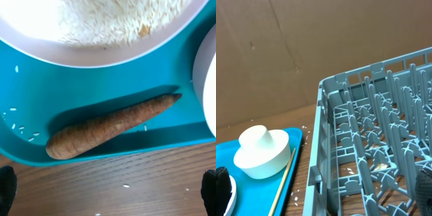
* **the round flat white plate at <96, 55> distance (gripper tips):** 9.0 centimetres
